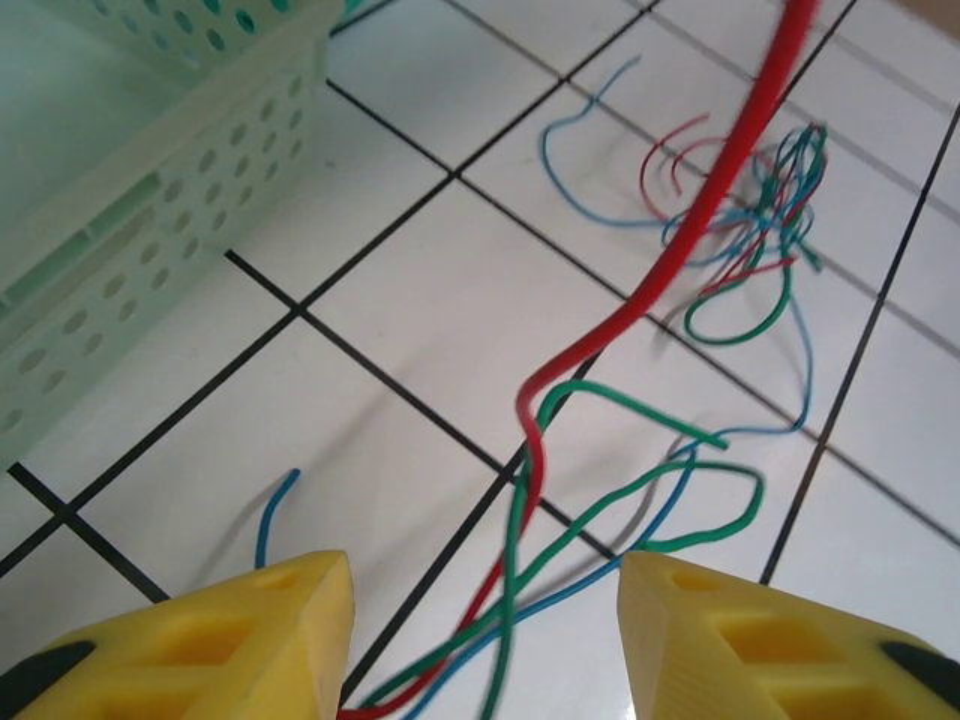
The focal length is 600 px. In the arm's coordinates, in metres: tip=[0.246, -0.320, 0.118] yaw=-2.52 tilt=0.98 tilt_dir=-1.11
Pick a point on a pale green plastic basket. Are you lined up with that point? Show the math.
Pale green plastic basket: at (161, 143)
Where the gripper would land if lowered straight down: (404, 632)
Offset right in the picture: about -0.079 m
Offset up in the picture: about 0.103 m
Picture right, in the arm's axes = (cos(yaw), sin(yaw)) = (cos(-2.52), sin(-2.52)) = (-0.813, -0.582)
Picture up, in the arm's axes = (-sin(yaw), cos(yaw)) = (0.582, -0.813)
Move = offset right * picture right + offset up * picture up = -0.079 * (-0.813, -0.582) + 0.103 * (0.582, -0.813) = (0.124, -0.038) m
New position = tip + move = (0.246, -0.320) + (0.124, -0.038) = (0.370, -0.358) m
Distance to move = sqrt(0.124^2 + (-0.038)^2) = 0.130 m
Lined up (within 0.02 m)? 0.130 >= 0.02, so no
